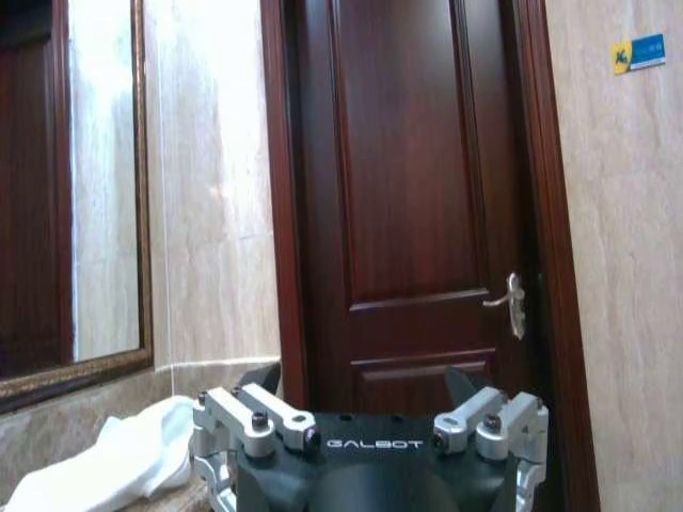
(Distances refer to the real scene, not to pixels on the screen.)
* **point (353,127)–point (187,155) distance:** 56.1 cm
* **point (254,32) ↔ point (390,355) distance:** 91.6 cm
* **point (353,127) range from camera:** 115.2 cm
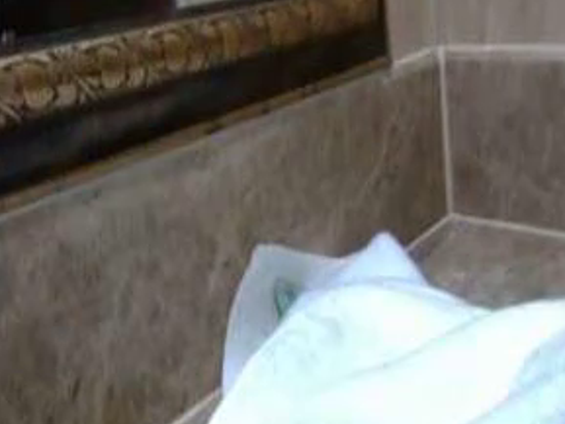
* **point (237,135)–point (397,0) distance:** 20.2 cm
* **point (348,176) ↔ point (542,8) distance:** 19.6 cm
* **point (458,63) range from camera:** 56.7 cm
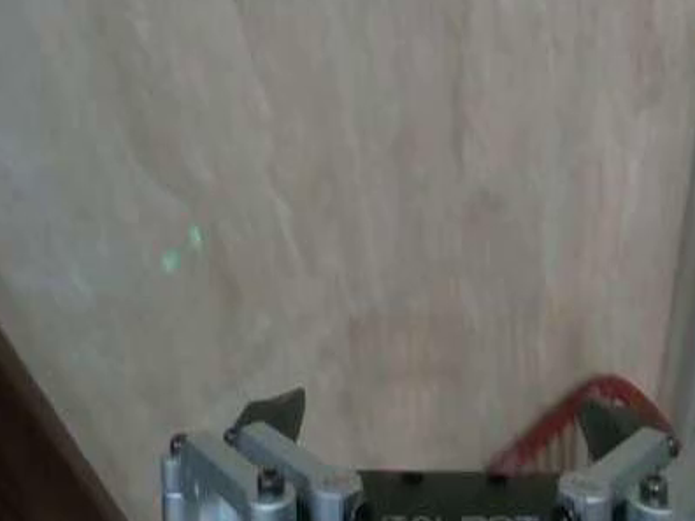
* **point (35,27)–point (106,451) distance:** 17.1 cm
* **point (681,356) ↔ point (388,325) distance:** 33.2 cm
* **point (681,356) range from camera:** 52.0 cm
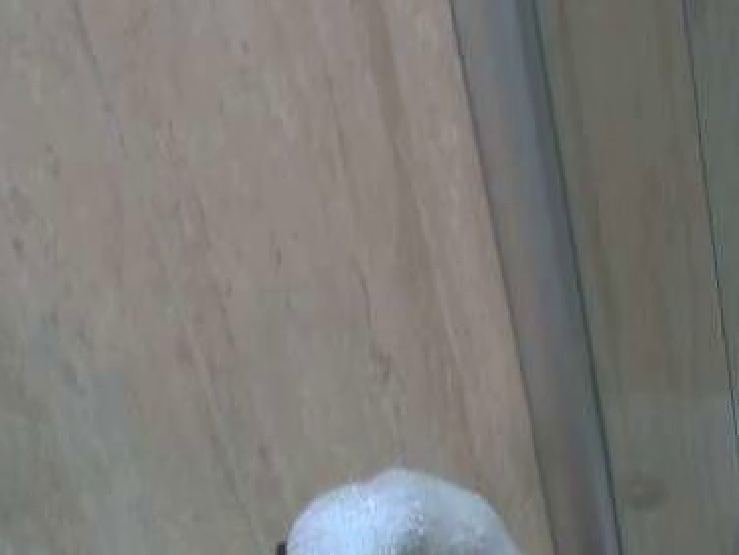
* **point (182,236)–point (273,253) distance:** 5.0 cm
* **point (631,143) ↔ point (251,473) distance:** 30.7 cm
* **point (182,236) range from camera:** 26.3 cm
